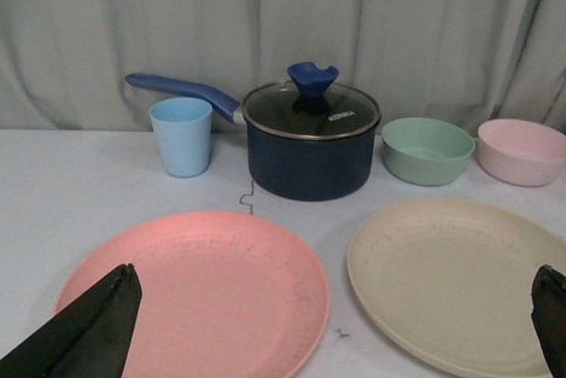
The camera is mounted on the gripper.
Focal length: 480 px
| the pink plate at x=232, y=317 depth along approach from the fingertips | 22 cm |
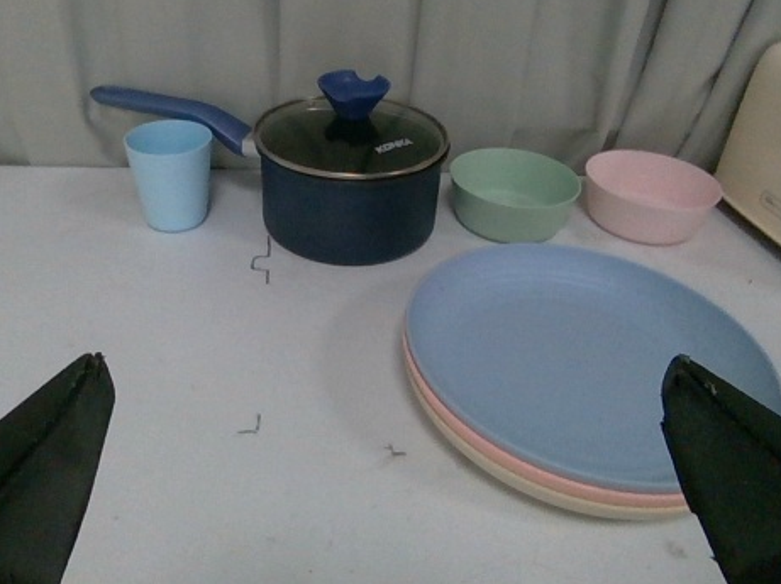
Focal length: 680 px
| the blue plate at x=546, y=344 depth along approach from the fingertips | 29 cm |
